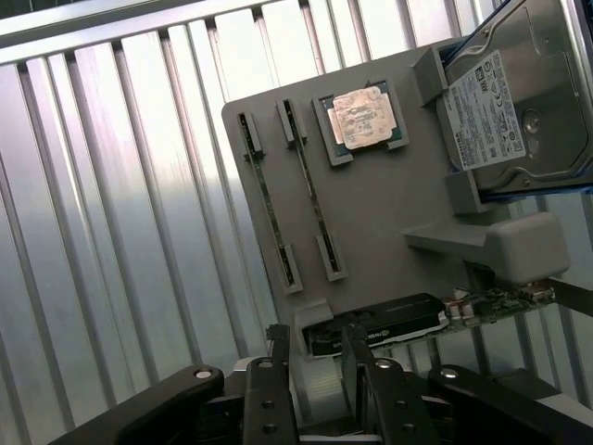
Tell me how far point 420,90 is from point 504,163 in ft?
0.341

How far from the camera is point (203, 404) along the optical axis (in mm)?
94

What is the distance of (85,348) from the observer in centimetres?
30.4

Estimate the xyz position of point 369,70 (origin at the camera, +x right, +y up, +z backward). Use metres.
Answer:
(0.060, 0.127, -0.297)

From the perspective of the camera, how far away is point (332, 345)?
23.0 centimetres

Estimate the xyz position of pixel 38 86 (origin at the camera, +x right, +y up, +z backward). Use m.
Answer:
(-0.213, 0.117, -0.299)

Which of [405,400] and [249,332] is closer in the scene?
[405,400]

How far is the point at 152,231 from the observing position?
303 millimetres

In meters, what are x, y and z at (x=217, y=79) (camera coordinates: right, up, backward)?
(-0.065, 0.123, -0.302)

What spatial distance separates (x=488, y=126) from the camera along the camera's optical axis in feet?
0.752

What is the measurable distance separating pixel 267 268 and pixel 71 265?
16.4 centimetres

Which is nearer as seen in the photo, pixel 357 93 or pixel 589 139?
pixel 589 139

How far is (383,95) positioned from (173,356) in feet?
0.893

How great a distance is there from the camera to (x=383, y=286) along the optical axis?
0.983 feet

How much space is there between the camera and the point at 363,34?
30.5cm

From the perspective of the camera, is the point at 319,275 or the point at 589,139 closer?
the point at 589,139

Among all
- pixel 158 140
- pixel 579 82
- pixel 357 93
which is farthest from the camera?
pixel 158 140

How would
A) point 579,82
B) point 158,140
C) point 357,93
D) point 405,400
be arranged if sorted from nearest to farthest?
1. point 405,400
2. point 579,82
3. point 357,93
4. point 158,140

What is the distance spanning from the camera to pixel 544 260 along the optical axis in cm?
16.4

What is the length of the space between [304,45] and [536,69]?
183 mm

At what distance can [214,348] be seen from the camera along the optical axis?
0.306 metres

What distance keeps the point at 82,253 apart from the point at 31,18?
198 mm

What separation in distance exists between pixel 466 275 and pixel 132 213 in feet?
0.929
